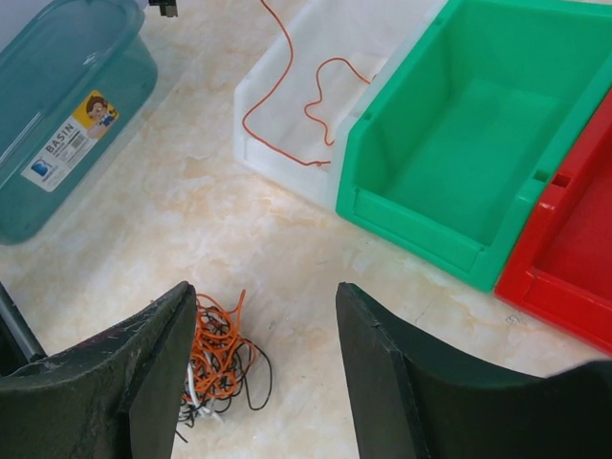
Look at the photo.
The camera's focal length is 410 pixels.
Question: What depth does the camera see the spot at pixel x=261, y=371 at (m)? A rough figure will do.
Answer: About 0.31 m.

Question: camera distance: the spot at pixel x=182, y=23 less than the spot at pixel x=471, y=331? (Y/N)
Answer: N.

Question: how much farther is the spot at pixel x=163, y=49 compared to the spot at pixel x=360, y=352
(in m) A rough figure will do.
Answer: About 0.45 m.

Question: Find the depth of the spot at pixel x=293, y=207. (in m) A rough figure will do.
Answer: About 0.37 m.

Question: Give the depth of the spot at pixel x=331, y=48 relative to the camera. (in m) A rough figure will do.
Answer: About 0.40 m.

